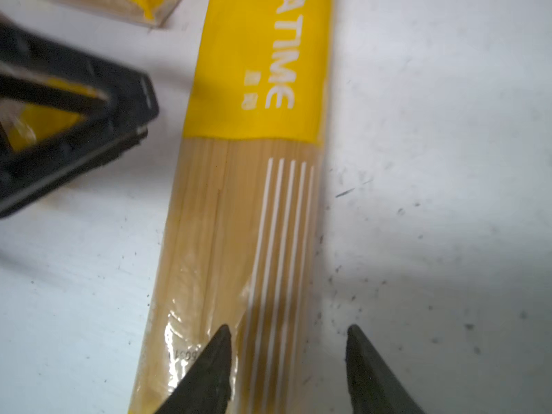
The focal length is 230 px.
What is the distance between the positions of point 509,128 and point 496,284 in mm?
81

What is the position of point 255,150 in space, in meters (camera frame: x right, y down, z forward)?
(-0.010, -0.028, 0.123)

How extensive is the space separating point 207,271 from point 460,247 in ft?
0.432

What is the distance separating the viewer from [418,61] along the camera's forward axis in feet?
0.457

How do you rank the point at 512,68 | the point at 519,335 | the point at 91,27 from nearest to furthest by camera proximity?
the point at 519,335
the point at 512,68
the point at 91,27

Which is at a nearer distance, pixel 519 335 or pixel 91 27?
pixel 519 335

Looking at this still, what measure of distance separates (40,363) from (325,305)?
0.588 ft

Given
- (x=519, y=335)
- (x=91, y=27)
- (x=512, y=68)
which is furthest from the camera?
(x=91, y=27)

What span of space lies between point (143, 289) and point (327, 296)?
0.112 meters

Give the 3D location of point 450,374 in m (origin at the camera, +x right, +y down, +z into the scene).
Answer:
(0.085, 0.076, 0.109)

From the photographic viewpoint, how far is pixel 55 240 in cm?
16.8

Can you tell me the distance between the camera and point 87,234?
16.4 cm

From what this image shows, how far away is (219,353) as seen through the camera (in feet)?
0.262

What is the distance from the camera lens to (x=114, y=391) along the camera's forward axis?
0.141 m

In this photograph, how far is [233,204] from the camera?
4.75 inches

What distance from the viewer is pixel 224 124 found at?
13.1cm

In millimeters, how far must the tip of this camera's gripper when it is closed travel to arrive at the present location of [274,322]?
18

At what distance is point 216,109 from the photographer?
0.134 m

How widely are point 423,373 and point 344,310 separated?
1.79 inches

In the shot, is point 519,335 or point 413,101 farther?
point 413,101

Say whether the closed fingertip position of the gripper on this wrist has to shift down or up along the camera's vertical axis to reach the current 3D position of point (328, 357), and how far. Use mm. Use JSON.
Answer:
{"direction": "down", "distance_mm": 24}

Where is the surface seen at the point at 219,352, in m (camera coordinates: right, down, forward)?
(-0.019, 0.046, 0.080)

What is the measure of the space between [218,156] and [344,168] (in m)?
0.073

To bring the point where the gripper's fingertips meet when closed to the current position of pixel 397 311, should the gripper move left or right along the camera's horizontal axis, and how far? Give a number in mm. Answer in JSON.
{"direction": "right", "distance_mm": 59}

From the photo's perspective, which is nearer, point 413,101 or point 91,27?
point 413,101

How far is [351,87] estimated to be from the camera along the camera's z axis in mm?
145

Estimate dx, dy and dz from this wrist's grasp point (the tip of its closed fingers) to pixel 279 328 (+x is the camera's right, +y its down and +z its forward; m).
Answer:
(-0.003, 0.005, 0.017)
